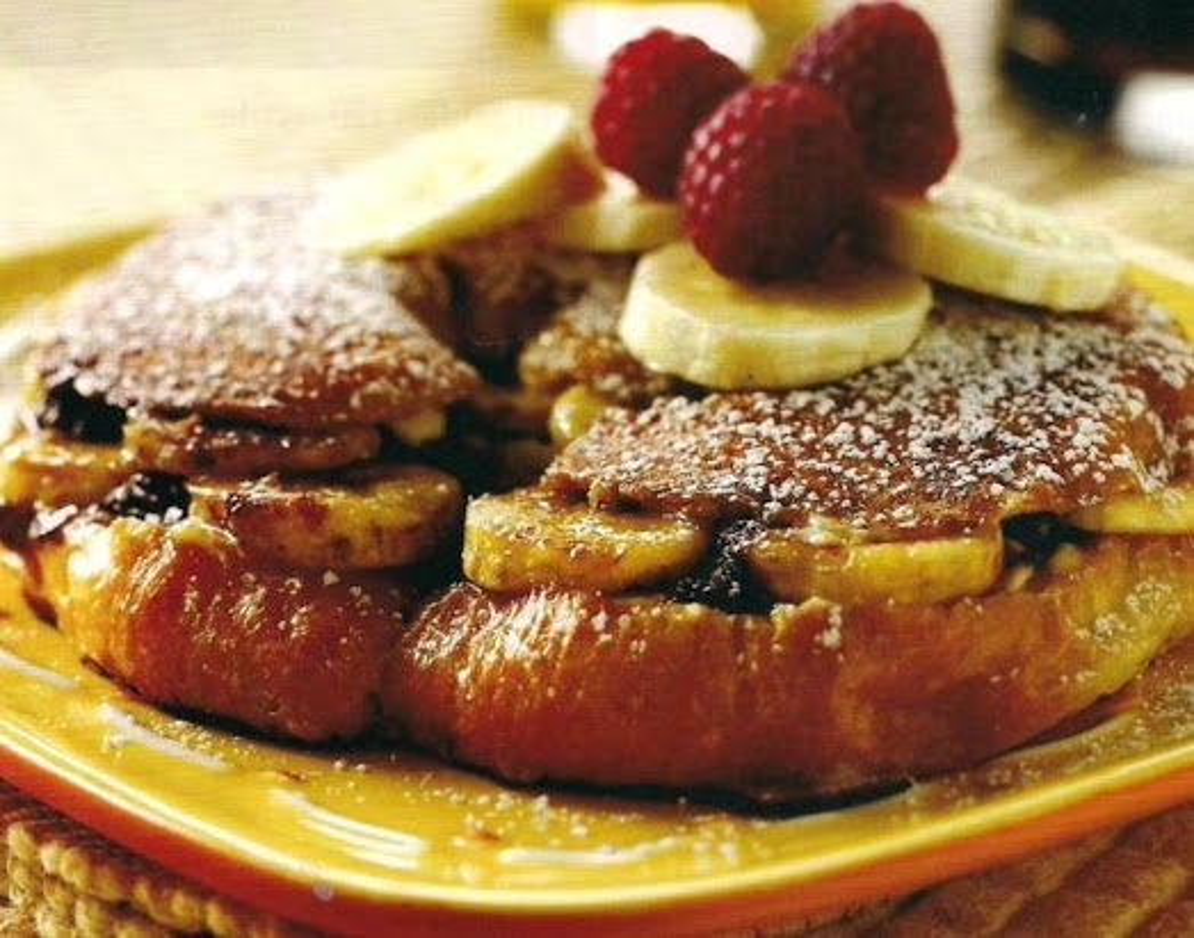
Q1. how long is the thing, the caramelized banana slice at pixel (336, 516)
In inches, please. Roughly is fine.
A1. 1

Q2. The raspberry at pixel (770, 181) is how far from the caramelized banana slice at pixel (336, 516)? In inches, please. Roughly is fine.
A2. 2

Q3. Quick one: depth of the banana slice at pixel (768, 322)? In inches, please. Roughly is fine.
A3. 12

